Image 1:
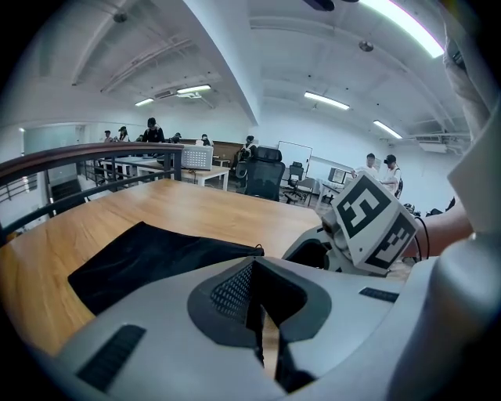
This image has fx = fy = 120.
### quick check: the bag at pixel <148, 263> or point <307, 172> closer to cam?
the bag at pixel <148, 263>

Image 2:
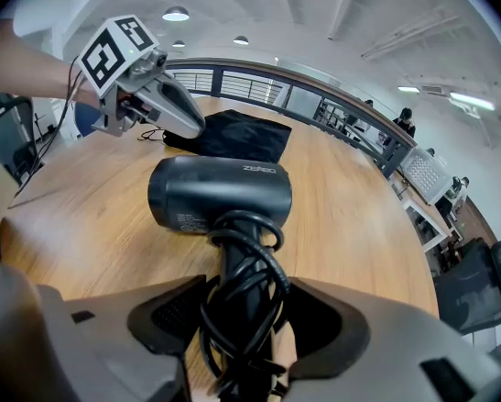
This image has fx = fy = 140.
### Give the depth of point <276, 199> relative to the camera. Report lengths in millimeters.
around 115 mm

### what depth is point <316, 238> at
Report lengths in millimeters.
around 171 mm

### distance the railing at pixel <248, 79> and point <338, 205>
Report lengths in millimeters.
around 6285 mm

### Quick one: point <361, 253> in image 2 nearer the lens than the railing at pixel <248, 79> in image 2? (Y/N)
Y

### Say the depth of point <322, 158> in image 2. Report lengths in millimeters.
around 362 mm

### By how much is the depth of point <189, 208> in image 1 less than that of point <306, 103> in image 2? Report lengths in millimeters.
4343 mm

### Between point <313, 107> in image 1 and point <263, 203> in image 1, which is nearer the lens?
point <263, 203> in image 1

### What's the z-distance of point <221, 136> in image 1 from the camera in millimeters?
around 4122 mm

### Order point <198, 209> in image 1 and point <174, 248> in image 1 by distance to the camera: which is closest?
point <174, 248> in image 1

